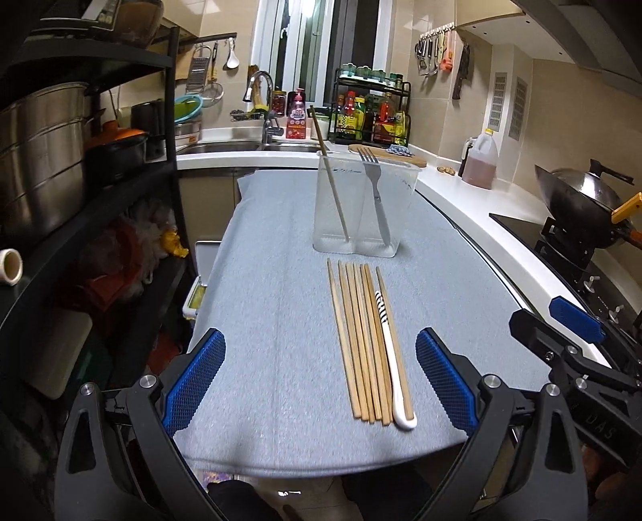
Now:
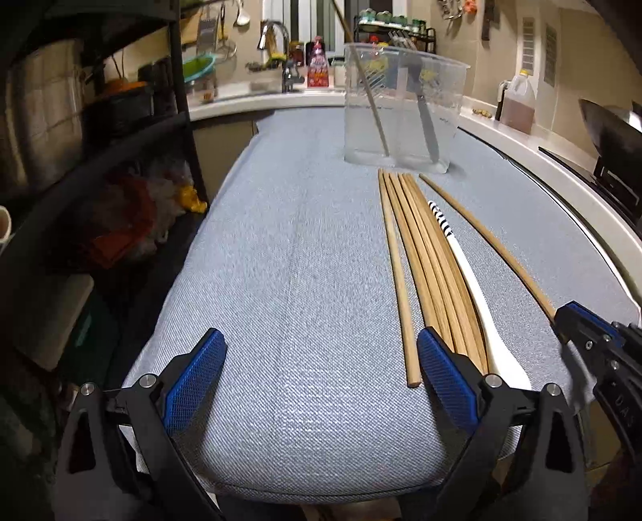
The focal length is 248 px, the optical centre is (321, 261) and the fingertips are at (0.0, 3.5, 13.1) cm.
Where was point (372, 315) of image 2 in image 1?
[324, 378]
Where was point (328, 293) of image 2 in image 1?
[298, 365]
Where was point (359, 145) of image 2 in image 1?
[326, 228]
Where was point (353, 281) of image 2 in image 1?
[314, 357]
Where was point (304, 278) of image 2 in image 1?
[284, 355]
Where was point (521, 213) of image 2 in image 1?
[453, 292]
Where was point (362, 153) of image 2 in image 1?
[327, 239]
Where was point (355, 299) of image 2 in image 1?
[314, 368]
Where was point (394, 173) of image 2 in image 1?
[350, 263]
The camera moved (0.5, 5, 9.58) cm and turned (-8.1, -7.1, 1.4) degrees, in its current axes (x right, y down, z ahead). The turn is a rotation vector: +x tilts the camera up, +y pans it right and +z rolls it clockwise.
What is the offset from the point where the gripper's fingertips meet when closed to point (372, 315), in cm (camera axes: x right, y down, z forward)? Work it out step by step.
Match in image 1: (324, 378)
Lens distortion: too large to triangulate
Estimated depth ~ 12.8 cm
Right of the camera = (x - centre x) * depth / focal length = (372 - 321) * 12.8 / 248 = 2.6 cm
Down from the camera = (y - centre y) * depth / focal length = (315 - 261) * 12.8 / 248 = 2.8 cm
From the fingertips = (right, down, depth) - fingertips = (2.6, 2.8, 12.8) - (0.0, 3.5, 13.1) = (2.6, -0.7, -0.3) cm
Between the fingers? maybe
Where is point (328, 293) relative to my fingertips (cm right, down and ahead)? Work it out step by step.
Match in image 1: (298, 365)
Lens distortion: too large to triangulate
Estimated depth ~ 13.9 cm
Right of the camera = (x - centre x) * depth / focal length = (328 - 321) * 13.9 / 248 = 0.4 cm
Down from the camera = (y - centre y) * depth / focal length = (293 - 261) * 13.9 / 248 = 1.8 cm
From the fingertips = (right, down, depth) - fingertips = (0.4, 1.8, 13.9) - (0.0, 3.5, 13.1) = (0.4, -1.7, 0.8) cm
Between the fingers? maybe
